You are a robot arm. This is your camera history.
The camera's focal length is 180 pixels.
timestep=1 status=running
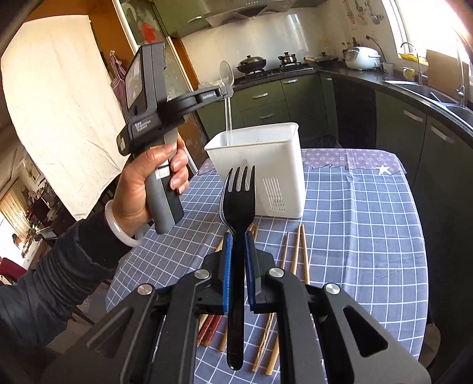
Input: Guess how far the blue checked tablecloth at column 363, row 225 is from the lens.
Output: Estimated at 24.9 centimeters.
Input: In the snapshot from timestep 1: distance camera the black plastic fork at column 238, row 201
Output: Approximately 13.4 centimeters.
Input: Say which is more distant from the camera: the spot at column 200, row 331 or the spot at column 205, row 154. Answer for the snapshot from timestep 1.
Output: I think the spot at column 205, row 154.
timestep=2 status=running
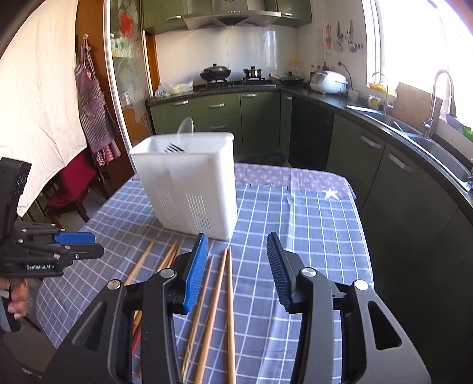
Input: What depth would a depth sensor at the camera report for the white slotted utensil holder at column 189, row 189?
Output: The camera is 23.1 centimeters from the white slotted utensil holder at column 189, row 189.
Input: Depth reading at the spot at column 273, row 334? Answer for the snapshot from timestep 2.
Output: Estimated at 16.8 centimeters.
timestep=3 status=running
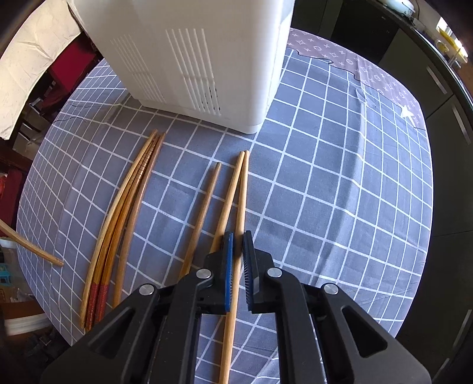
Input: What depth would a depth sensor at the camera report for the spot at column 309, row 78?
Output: 16.2 centimeters, roughly.
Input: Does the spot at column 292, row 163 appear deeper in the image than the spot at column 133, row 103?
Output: no
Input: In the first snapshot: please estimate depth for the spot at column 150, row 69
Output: The spot at column 150, row 69 sits about 13.6 centimeters away.
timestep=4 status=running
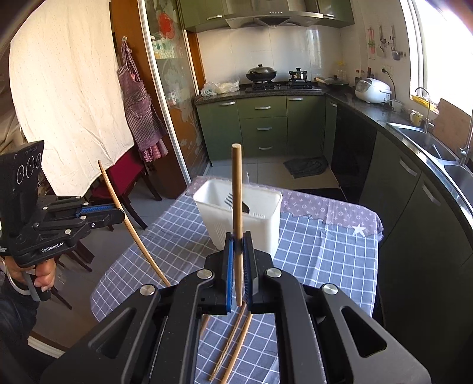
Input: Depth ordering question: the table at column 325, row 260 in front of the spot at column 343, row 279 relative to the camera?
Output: no
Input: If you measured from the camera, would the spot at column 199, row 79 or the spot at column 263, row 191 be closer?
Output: That would be the spot at column 263, row 191.
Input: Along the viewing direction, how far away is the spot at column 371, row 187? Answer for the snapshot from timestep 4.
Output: The depth is 88.4 centimeters.
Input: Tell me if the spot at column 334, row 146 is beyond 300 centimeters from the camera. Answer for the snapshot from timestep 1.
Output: no
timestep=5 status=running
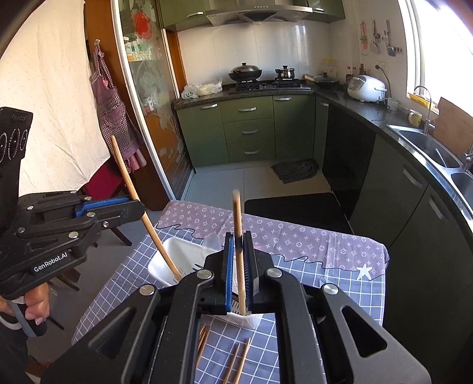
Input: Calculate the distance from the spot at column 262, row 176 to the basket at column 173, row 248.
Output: I get 160.8 centimeters.
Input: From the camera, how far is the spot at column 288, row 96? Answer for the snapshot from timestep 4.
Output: I'd estimate 146.1 centimeters.
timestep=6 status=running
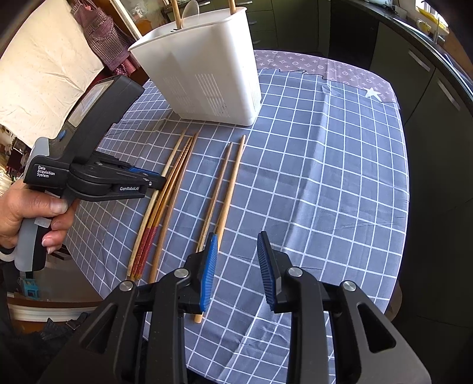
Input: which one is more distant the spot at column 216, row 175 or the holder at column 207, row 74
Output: The more distant is the spot at column 216, row 175.
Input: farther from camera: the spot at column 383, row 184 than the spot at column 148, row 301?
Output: yes
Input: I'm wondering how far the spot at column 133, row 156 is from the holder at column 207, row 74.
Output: Just about 20.3 centimeters.
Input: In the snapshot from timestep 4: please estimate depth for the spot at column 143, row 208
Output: I'd estimate 170.8 centimeters.
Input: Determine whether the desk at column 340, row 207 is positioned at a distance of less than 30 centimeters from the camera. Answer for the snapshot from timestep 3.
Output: yes
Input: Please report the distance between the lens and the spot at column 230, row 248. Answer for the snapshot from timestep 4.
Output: It's 10.2 centimeters away.
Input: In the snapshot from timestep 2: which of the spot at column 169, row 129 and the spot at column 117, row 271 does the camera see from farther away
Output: The spot at column 169, row 129 is the farther one.
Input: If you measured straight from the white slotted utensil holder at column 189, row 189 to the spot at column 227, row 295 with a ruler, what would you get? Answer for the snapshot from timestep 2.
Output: Roughly 14.9 centimeters in a straight line.
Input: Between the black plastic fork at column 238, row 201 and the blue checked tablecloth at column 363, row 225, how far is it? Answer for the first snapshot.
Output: It comes to 24.9 centimeters.
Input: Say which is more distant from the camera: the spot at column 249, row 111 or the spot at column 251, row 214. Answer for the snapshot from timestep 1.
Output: The spot at column 249, row 111, by depth.
